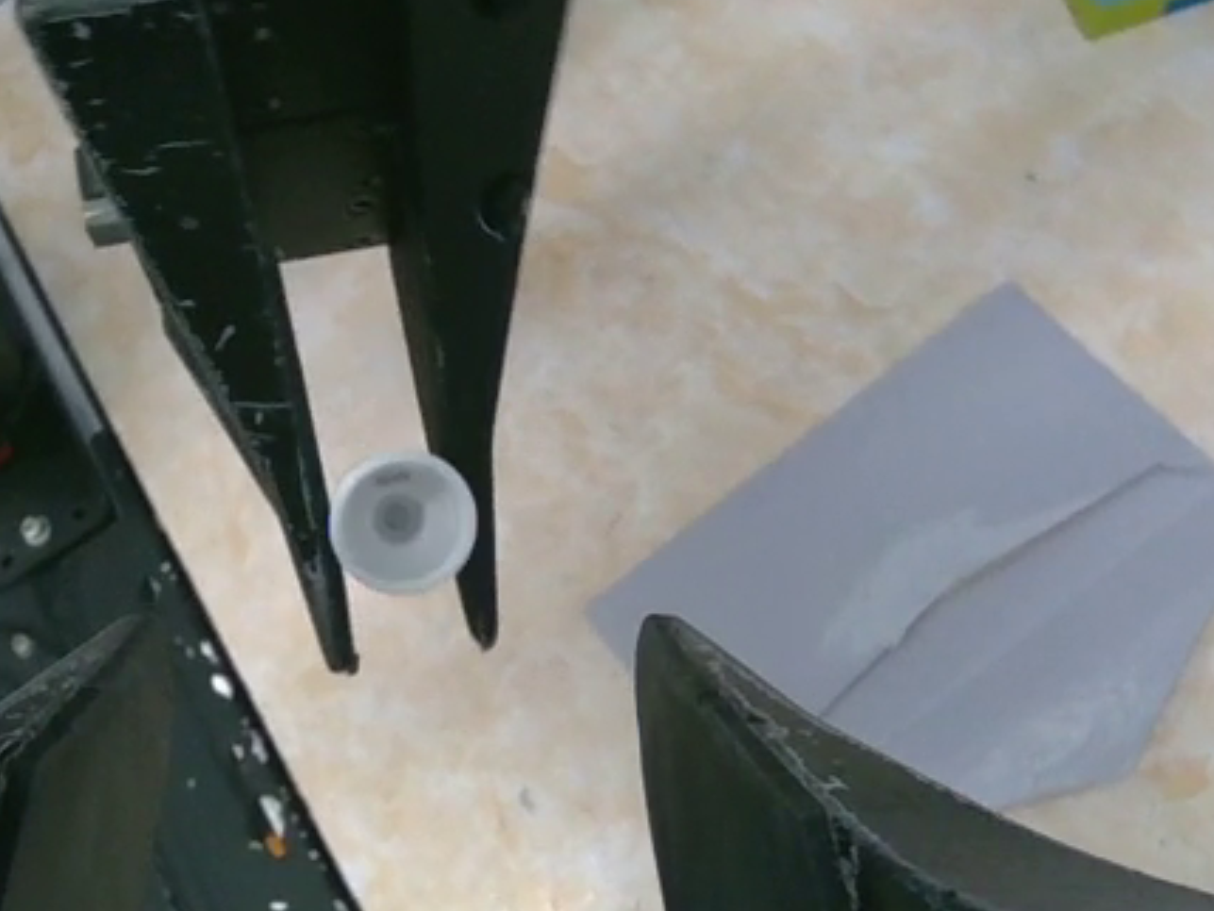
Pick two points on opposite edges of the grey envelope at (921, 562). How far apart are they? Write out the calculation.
Real size ≈ 16.5 cm
Edge pixels: (792, 449), (1139, 753)
Apparent size = √((1139 - 792)² + (753 - 449)²) = 461 px
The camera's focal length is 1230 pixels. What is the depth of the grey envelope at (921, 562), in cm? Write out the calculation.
Depth = focal length × real size / apparent size = 1230 × 16.5 / 461 = 44.0 cm
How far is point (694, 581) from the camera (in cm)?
49.2
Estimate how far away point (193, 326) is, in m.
0.177
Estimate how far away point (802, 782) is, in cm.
9.3
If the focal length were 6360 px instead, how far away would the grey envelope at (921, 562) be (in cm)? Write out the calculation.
Depth = focal length × real size / apparent size = 6360 × 16.5 / 461 = 227.6 cm
